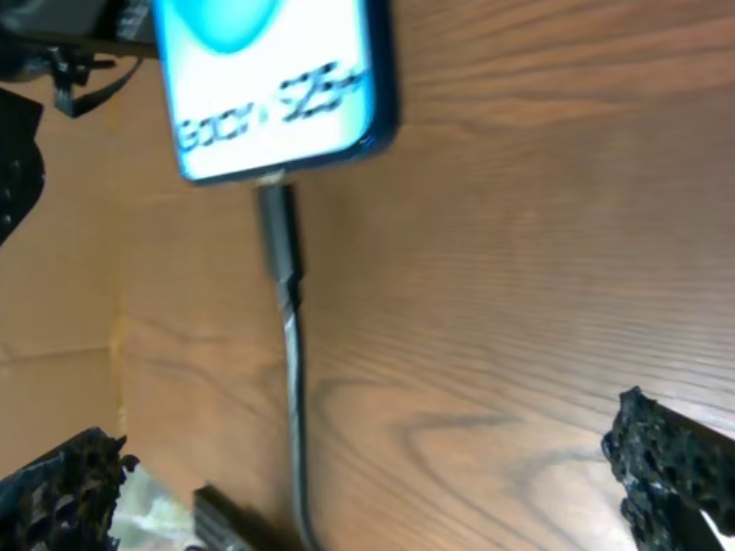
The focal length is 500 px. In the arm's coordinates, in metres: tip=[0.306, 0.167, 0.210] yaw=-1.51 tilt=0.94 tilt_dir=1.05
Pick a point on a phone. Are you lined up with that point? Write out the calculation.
Phone: at (279, 69)
Spot straight below the gripper: (687, 354)
Gap right in the picture ≈ -0.013 m
Gap up in the picture ≈ 0.077 m
Picture right, in the arm's axes = (cos(yaw), sin(yaw)) = (cos(-1.51), sin(-1.51)) = (0.061, -0.998)
Picture up, in the arm's axes = (-sin(yaw), cos(yaw)) = (0.998, 0.061)
Move = gap right × picture right + gap up × picture up = -0.013 × (0.061, -0.998) + 0.077 × (0.998, 0.061) = (0.076, 0.018) m
Goal = tip + move = (0.306, 0.167) + (0.076, 0.018) = (0.382, 0.185) m
Distance to move = √(0.076² + 0.018²) = 0.078 m
Lined up (within 0.02 m)? 0.078 ≥ 0.02, so no
